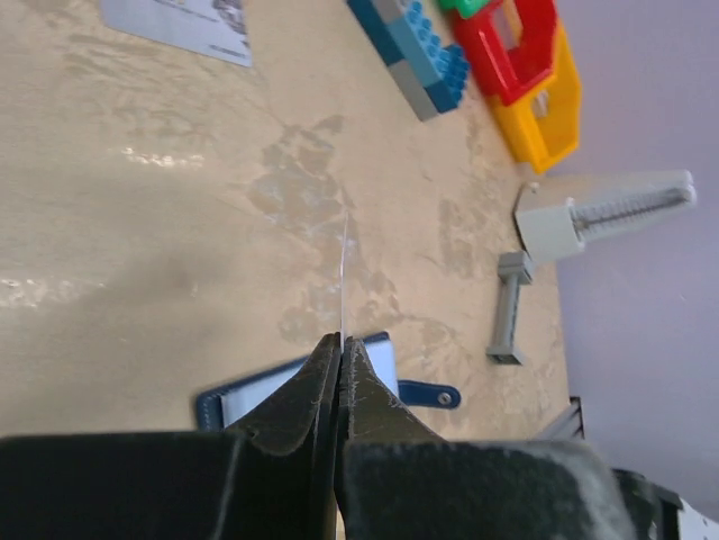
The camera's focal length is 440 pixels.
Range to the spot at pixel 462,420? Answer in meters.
roughly 0.429 meters
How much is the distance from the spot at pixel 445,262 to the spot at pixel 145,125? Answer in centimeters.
roughly 29.6 centimeters
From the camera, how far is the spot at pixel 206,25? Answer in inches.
roughly 9.6 inches
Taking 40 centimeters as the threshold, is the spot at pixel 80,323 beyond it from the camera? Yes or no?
no
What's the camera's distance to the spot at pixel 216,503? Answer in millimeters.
roughly 32 millimeters
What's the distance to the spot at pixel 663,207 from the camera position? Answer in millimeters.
roughly 534 millimeters
